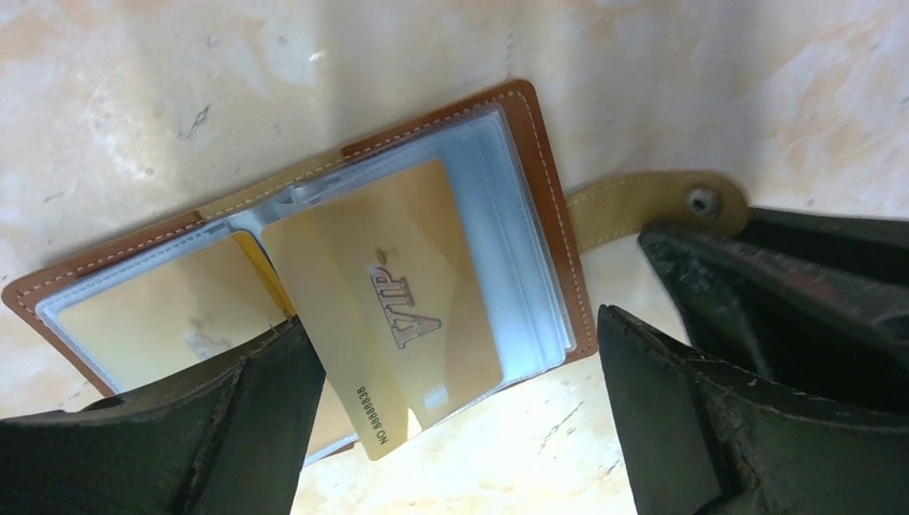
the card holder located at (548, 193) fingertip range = 5 cm
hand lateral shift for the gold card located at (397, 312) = 2 cm left
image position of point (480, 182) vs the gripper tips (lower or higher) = higher
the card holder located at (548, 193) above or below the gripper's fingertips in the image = above
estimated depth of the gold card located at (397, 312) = 14 cm
